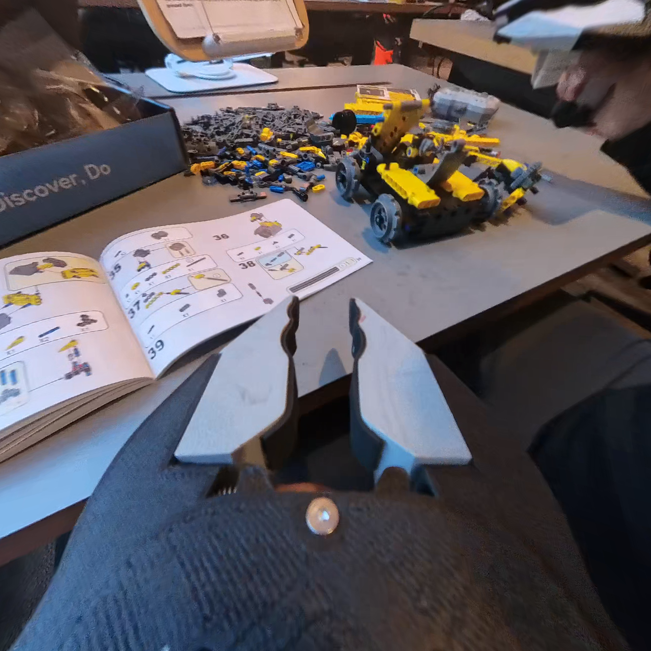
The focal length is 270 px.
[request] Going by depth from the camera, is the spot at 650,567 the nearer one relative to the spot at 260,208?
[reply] Yes.
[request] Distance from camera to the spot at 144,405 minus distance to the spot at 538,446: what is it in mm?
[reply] -82
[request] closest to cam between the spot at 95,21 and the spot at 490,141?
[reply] spot at 490,141
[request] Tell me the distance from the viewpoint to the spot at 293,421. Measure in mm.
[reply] 77
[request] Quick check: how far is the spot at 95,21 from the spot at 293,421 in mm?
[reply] 2136
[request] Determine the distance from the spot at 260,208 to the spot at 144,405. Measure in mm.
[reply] 208
